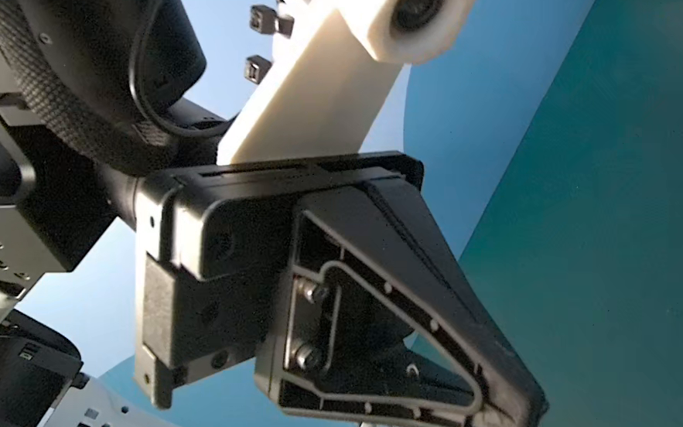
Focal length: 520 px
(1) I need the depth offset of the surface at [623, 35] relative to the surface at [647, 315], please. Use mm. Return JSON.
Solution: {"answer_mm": 229}
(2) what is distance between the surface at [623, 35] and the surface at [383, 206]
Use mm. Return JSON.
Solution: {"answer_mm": 579}
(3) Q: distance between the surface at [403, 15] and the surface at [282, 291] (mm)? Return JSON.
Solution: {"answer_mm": 81}
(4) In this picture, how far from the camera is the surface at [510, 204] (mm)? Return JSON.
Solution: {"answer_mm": 680}
